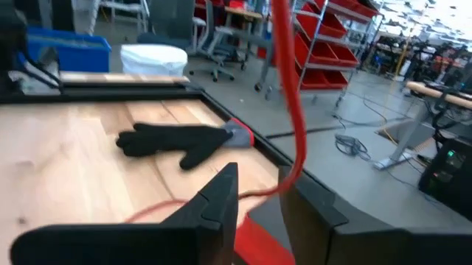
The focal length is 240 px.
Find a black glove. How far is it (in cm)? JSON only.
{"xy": [199, 139], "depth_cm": 39.5}
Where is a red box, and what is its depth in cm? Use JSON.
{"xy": [332, 29], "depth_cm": 271.3}
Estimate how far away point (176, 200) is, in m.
0.284
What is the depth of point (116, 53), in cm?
327.1
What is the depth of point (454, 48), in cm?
431.1
